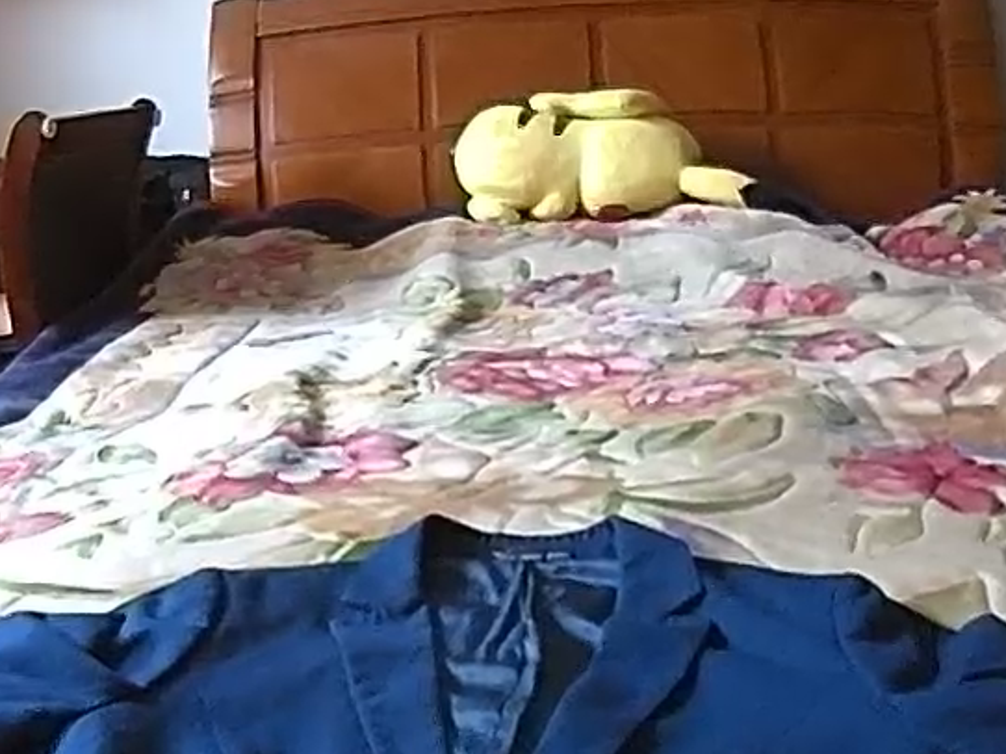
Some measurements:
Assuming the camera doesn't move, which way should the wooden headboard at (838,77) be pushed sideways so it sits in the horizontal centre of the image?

left

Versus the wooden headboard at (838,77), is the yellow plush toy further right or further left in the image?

left

